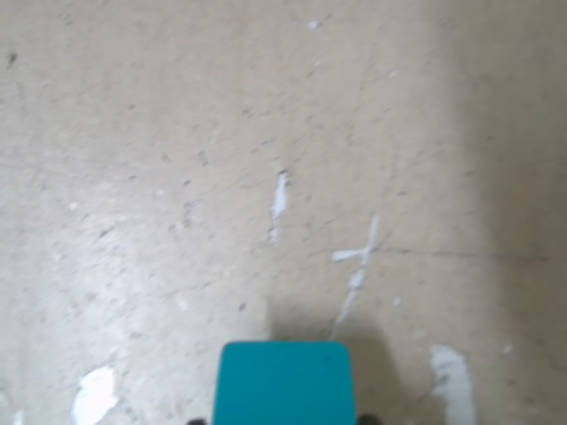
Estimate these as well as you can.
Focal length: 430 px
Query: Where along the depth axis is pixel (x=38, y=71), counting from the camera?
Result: ~5.0 inches
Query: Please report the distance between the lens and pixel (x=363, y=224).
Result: ~4.8 inches
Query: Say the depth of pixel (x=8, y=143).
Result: ~5.0 inches
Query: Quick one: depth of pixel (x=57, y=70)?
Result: ~5.0 inches
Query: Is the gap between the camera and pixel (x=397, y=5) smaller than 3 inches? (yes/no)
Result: no
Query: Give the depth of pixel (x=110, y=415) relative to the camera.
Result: ~4.8 inches
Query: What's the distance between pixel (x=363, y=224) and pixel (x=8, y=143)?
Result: ~4.2 inches
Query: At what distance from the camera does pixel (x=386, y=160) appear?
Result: ~4.8 inches
